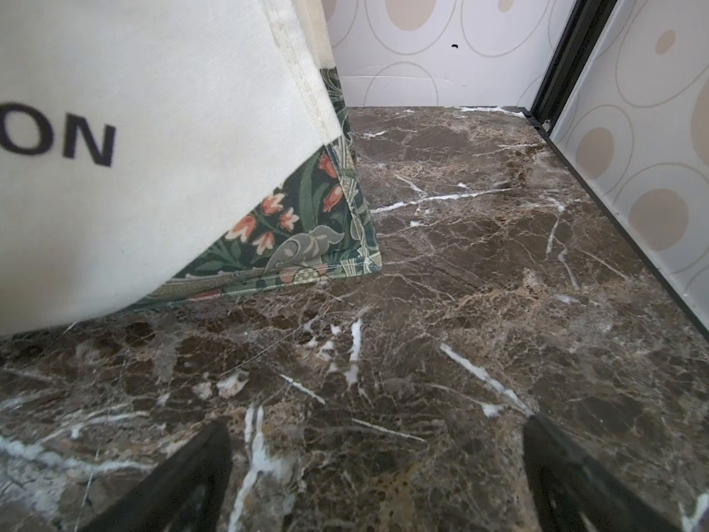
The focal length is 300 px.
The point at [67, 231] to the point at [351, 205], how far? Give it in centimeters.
12.3
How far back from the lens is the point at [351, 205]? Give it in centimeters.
18.3
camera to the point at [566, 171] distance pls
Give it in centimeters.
28.9
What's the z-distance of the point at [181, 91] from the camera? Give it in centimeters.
10.7
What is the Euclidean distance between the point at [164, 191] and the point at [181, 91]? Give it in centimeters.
3.3
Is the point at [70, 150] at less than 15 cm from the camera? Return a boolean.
true
